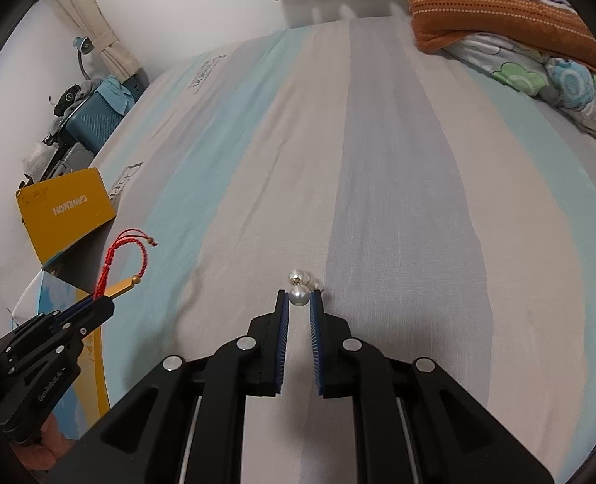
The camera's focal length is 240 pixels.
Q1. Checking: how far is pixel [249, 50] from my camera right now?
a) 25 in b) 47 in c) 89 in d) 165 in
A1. a) 25 in

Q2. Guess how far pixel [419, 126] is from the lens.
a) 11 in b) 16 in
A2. a) 11 in

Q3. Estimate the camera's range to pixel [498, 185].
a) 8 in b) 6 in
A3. a) 8 in

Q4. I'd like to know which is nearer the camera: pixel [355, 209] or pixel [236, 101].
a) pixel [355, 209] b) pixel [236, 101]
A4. a) pixel [355, 209]

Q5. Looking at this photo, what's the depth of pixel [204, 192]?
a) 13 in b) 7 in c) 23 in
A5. a) 13 in

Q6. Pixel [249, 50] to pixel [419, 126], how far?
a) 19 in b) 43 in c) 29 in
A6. c) 29 in

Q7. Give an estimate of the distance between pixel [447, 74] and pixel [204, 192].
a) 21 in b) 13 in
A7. a) 21 in

